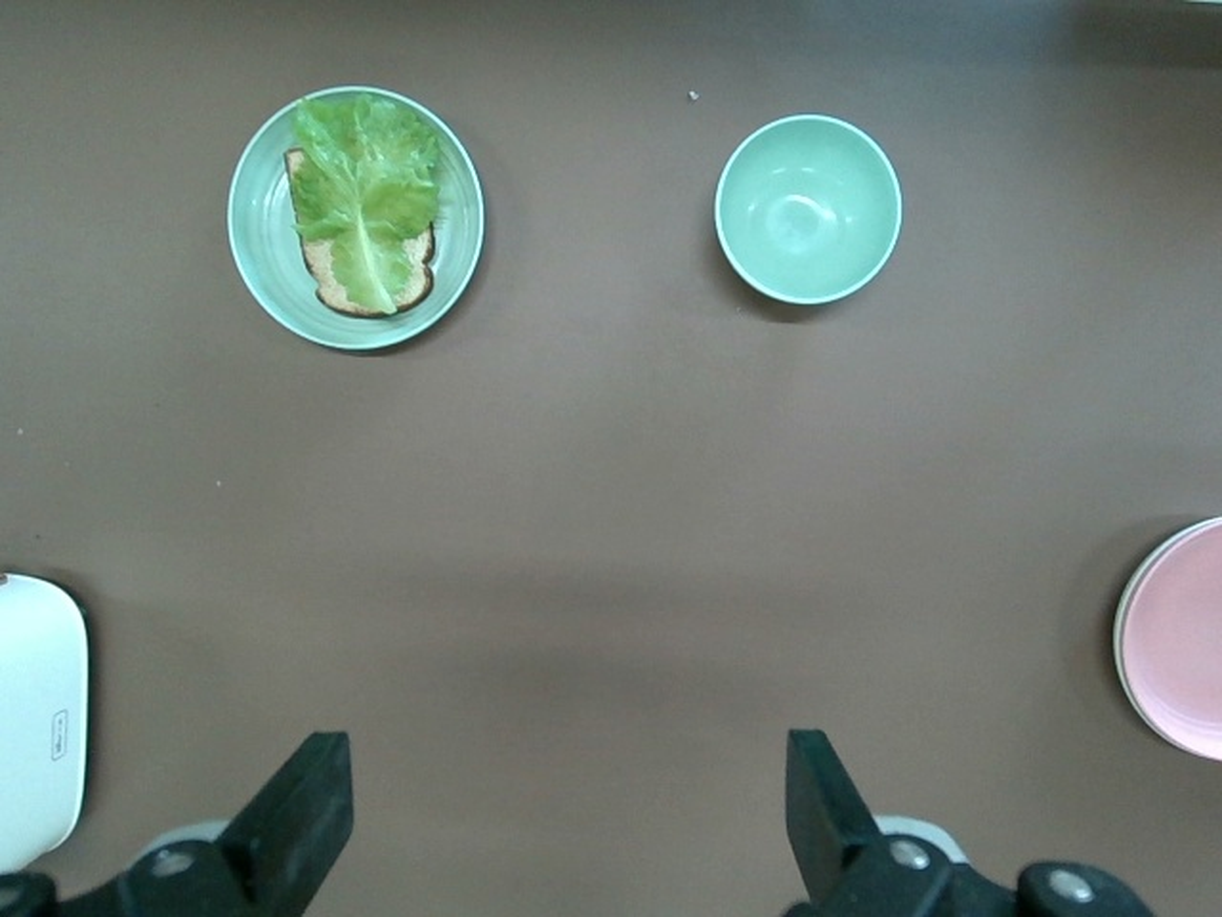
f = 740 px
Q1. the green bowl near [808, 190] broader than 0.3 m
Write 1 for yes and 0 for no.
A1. 0

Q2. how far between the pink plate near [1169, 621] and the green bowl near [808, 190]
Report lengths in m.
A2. 0.441

